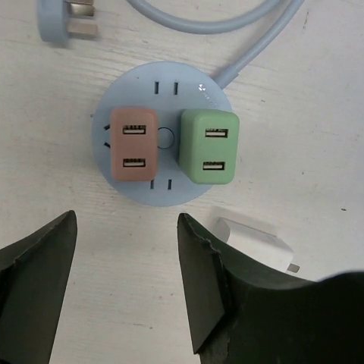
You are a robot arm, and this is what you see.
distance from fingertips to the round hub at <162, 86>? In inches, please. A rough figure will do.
4 in, roughly.
